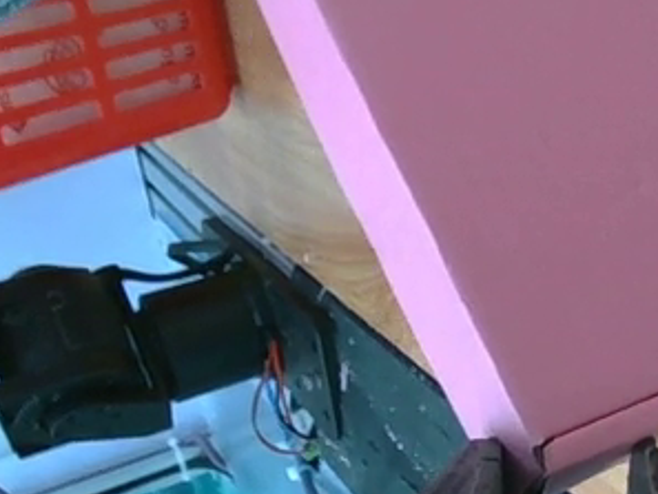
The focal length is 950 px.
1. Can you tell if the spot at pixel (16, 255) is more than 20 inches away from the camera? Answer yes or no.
Yes
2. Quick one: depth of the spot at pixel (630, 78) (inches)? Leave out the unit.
6.1
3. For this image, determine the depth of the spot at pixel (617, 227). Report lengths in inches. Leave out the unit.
5.6
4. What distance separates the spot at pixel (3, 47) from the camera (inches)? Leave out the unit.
18.0
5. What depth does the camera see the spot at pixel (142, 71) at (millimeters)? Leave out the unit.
487
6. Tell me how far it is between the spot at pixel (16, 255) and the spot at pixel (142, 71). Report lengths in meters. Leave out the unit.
0.387
